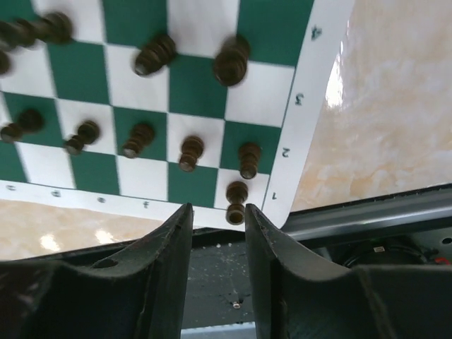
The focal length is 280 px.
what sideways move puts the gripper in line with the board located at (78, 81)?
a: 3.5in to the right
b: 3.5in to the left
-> b
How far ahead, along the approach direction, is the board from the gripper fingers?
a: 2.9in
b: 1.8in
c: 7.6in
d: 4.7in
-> a
